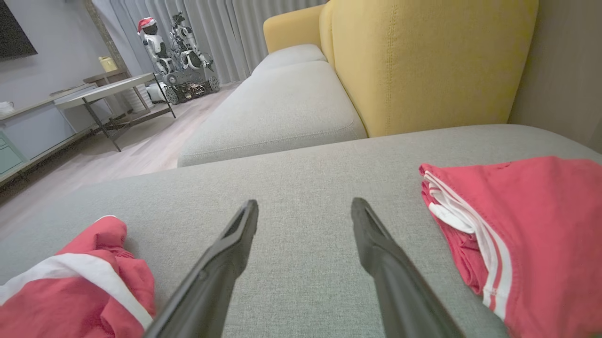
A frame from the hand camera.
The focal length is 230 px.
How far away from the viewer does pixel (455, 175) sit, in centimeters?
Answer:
26.0 centimeters
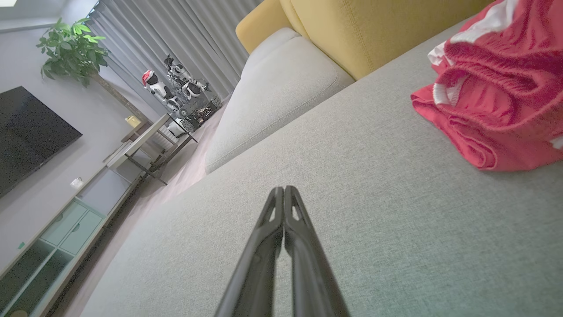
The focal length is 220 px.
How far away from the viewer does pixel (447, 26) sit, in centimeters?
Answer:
43.5 centimeters
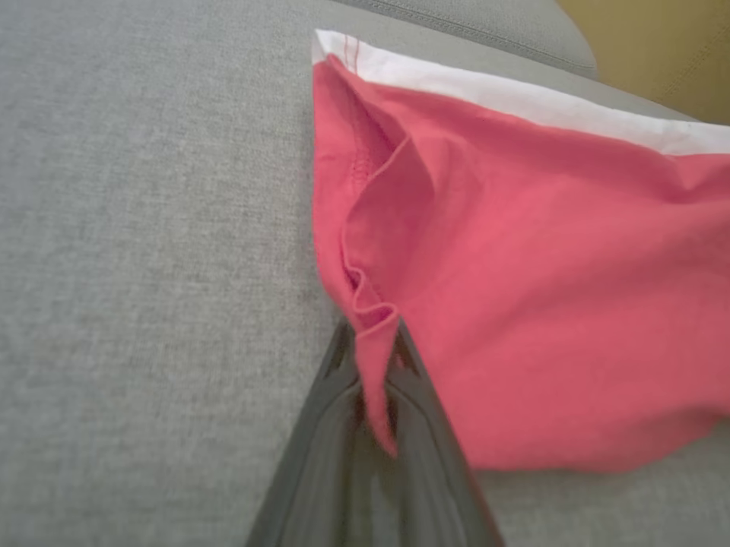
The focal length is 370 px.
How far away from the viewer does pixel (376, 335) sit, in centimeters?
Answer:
8.8 centimeters
